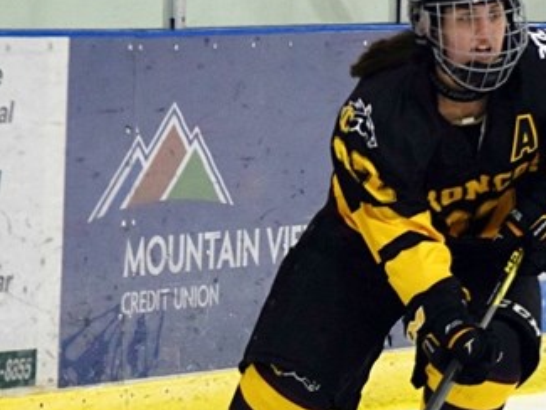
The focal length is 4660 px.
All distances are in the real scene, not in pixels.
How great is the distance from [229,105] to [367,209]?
3.51m

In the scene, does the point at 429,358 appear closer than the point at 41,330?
Yes

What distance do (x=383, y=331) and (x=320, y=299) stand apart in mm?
267

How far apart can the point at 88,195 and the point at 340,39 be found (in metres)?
1.34

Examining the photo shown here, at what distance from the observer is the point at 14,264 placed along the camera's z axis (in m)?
10.6

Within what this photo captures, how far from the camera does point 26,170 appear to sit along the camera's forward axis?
10654 mm

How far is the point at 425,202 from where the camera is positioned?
26.3ft

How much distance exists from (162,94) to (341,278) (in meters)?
2.93

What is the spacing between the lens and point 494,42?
26.0 ft

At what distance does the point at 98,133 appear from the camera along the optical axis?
10.9 meters

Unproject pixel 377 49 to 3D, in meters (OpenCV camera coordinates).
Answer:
(0.18, -0.27, 8.23)

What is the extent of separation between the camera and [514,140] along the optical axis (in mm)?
8244

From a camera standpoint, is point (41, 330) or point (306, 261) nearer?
point (306, 261)

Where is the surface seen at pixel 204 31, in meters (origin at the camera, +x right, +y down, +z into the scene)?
(-0.17, -0.43, 11.45)

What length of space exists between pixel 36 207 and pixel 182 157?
688 millimetres

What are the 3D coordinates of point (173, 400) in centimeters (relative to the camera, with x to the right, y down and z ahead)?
(-24, 47, 1126)

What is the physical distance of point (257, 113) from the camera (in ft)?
38.1

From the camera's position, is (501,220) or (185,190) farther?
(185,190)

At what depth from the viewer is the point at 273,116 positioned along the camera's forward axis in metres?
11.7

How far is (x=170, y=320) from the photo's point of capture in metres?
11.3

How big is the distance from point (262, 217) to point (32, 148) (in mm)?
1167
